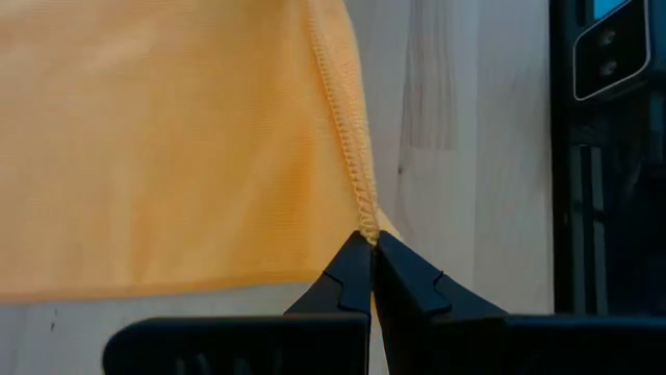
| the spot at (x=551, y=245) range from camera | 19.1 cm |
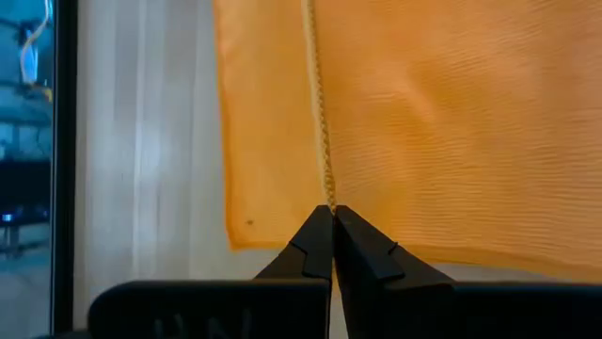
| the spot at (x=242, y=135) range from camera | 22.0 cm |
